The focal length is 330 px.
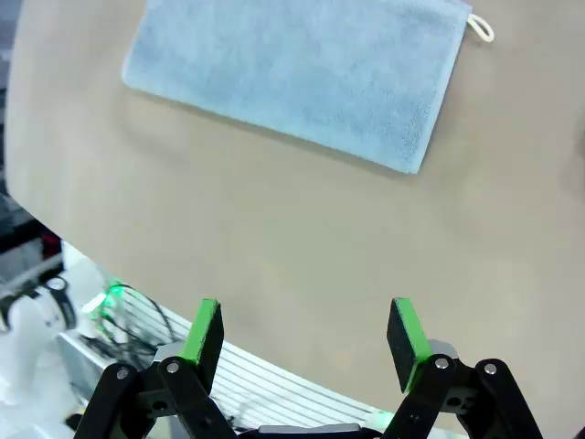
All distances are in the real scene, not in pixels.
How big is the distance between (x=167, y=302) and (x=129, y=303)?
33.1 cm

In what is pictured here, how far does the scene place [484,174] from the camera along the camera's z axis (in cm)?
26.1

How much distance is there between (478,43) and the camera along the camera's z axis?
0.23 metres

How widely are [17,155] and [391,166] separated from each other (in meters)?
0.69

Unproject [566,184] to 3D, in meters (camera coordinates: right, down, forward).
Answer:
(0.255, -0.039, 0.233)

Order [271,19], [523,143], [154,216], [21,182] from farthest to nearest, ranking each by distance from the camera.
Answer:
[21,182], [154,216], [271,19], [523,143]

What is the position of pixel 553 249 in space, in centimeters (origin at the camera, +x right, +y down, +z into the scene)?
(25.4, 2.2, 25.3)

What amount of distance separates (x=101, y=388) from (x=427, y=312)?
31.1cm

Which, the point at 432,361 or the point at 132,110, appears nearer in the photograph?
the point at 432,361

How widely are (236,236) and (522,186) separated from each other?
0.30m

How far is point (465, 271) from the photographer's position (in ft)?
0.96

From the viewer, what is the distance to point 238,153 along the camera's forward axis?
0.34 meters

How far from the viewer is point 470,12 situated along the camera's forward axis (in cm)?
22.0

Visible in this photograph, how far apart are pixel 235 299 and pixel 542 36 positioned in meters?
0.44

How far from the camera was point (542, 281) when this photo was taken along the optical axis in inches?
10.43

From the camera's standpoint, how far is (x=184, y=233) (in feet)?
1.29

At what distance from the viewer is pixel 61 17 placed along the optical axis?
0.36 m

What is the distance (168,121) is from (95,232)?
0.781ft

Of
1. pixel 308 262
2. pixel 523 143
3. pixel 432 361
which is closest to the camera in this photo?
pixel 432 361

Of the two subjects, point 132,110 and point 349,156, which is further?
point 132,110

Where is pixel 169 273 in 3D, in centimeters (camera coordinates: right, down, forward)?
(-16.7, 6.3, 42.2)

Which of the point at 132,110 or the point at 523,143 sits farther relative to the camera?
the point at 132,110

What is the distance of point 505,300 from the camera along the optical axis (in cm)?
28.5
